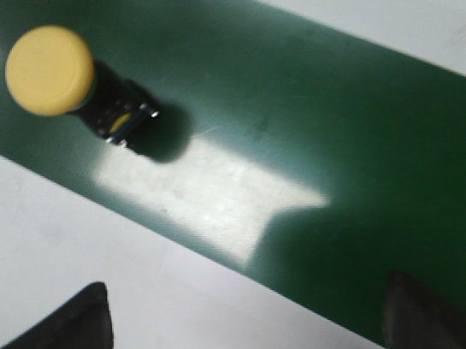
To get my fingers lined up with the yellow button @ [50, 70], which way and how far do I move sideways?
From here, 80mm left.

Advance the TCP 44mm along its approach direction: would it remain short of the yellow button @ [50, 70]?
Yep

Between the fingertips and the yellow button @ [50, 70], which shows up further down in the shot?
In the shot, the fingertips appear further down.

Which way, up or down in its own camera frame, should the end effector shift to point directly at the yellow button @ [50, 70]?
That's a move up.

